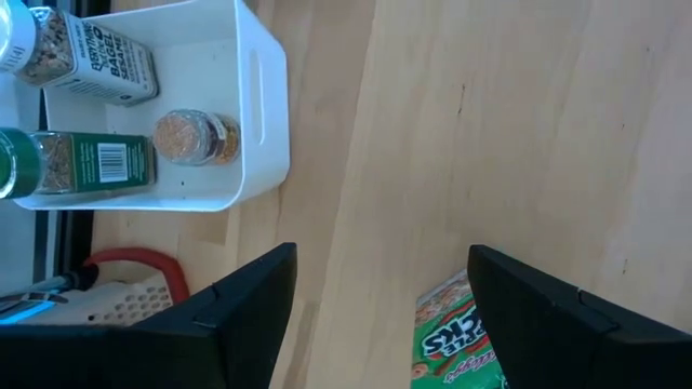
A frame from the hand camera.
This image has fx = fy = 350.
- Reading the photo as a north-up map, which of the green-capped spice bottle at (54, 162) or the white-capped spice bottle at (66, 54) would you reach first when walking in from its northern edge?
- the white-capped spice bottle
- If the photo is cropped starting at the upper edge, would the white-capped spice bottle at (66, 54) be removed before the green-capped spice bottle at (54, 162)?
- yes
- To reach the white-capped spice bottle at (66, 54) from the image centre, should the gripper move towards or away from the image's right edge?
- away from
